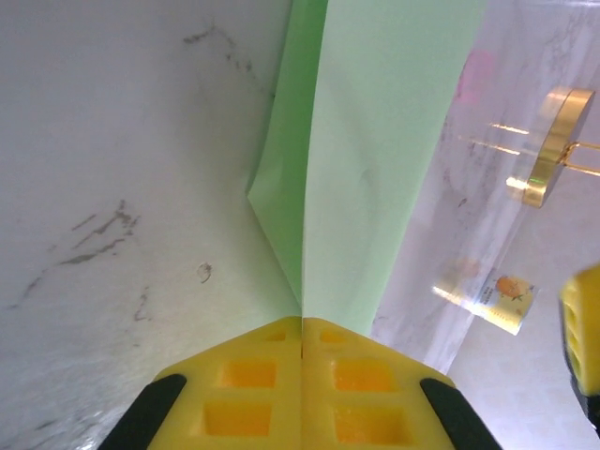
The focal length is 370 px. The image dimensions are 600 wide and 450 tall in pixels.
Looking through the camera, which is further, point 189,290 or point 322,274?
point 322,274

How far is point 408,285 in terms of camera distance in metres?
0.216

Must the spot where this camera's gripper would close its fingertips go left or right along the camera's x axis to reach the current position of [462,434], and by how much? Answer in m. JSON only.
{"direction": "right", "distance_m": 0.021}

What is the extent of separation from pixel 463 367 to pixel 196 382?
2.289 feet

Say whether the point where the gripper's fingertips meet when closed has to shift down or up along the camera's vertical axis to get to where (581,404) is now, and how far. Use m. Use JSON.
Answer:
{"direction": "down", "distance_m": 0.048}

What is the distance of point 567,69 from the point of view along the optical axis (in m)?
0.354

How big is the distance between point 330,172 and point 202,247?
0.044 m

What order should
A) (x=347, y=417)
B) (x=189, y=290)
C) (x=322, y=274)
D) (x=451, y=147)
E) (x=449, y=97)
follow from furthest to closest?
(x=451, y=147) > (x=449, y=97) > (x=322, y=274) > (x=189, y=290) > (x=347, y=417)

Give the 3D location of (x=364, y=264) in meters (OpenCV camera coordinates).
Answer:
(0.026, 0.017, 0.148)

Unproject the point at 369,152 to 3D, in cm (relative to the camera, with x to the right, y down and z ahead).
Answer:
(2.3, -2.3, 11.7)

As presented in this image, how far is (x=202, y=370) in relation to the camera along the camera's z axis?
0.065 m

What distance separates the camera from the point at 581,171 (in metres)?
0.560

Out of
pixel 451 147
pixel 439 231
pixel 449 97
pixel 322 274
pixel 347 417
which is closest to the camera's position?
pixel 347 417

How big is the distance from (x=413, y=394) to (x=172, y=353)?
0.180 feet

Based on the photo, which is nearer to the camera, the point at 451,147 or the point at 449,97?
the point at 449,97

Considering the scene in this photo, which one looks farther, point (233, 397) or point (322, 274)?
point (322, 274)

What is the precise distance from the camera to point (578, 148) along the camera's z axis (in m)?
0.564

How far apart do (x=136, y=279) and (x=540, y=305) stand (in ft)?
2.213

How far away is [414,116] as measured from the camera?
0.133 meters

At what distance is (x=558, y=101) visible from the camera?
386 millimetres

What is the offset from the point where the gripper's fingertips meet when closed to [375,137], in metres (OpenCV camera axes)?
(0.023, -0.057, 0.021)

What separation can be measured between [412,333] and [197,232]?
0.805 feet

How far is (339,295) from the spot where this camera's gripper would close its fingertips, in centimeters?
4.8

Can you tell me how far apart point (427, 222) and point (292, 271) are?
0.113m

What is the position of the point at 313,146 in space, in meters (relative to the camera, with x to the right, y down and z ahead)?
(0.004, -0.020, 0.094)

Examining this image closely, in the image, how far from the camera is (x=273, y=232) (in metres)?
0.094

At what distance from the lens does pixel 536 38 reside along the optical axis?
22.1cm
